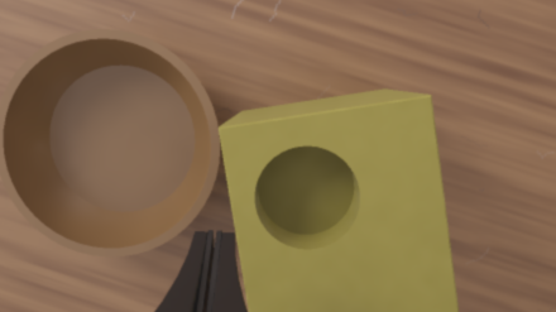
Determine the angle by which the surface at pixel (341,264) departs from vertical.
About 90 degrees

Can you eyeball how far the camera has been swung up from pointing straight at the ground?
About 8 degrees

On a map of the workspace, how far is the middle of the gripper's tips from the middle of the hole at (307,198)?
About 2 cm

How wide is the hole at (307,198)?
About 3 cm

